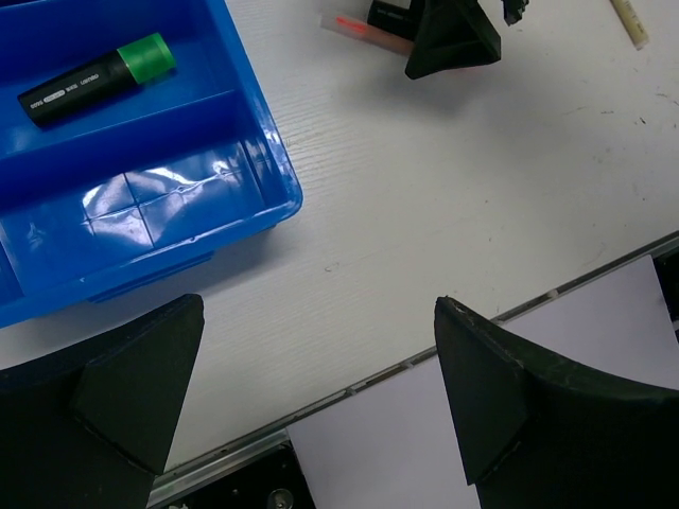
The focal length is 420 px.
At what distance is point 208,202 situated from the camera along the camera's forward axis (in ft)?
1.04

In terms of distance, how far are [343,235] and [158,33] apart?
0.20 meters

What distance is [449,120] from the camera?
1.239 feet

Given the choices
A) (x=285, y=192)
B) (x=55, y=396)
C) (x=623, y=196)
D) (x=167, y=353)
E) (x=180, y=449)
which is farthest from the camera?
(x=623, y=196)

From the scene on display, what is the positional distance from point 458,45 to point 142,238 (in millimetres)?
274

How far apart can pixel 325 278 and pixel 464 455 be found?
231mm

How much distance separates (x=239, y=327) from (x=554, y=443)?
0.28 m

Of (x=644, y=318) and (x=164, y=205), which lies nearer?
(x=164, y=205)

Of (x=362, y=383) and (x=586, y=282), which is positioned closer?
(x=362, y=383)

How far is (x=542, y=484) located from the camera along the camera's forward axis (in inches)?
2.92

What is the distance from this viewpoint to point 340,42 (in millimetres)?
355

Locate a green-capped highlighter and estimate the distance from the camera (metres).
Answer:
(96, 76), 0.285 metres

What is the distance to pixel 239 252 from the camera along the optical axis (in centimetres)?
32.3

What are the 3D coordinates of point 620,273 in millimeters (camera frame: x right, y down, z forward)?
(290, 15, 414)

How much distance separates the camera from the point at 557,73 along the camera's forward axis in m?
0.41

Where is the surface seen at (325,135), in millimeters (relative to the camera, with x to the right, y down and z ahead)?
(-5, -103, 347)

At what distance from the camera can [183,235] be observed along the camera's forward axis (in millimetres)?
310

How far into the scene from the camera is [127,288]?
0.29m
